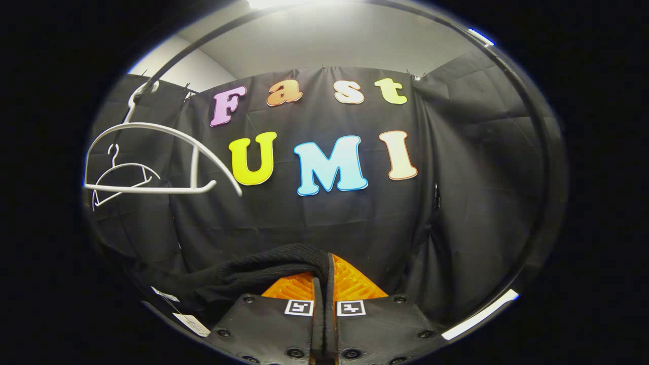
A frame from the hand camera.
Identify the one closer to the camera: point [369, 147] or the garment at pixel [268, 265].
the garment at pixel [268, 265]
From the camera, how far is point [372, 290]?
about 7.5 centimeters
i need the depth for point [224, 154]
about 78.5 centimeters
Determine the distance from point [224, 154] to the garment at pixel [268, 265].
about 90.4 centimeters
is point [389, 130] further away than 40 centimeters from cam
Reply YES or NO.
YES
How far back from the lens is point [369, 89]?
about 81.6 centimeters
Depth of point [392, 258] from the viewer?
about 79.3 centimeters
Give me the range from the camera to point [257, 175].
about 78.9 centimeters
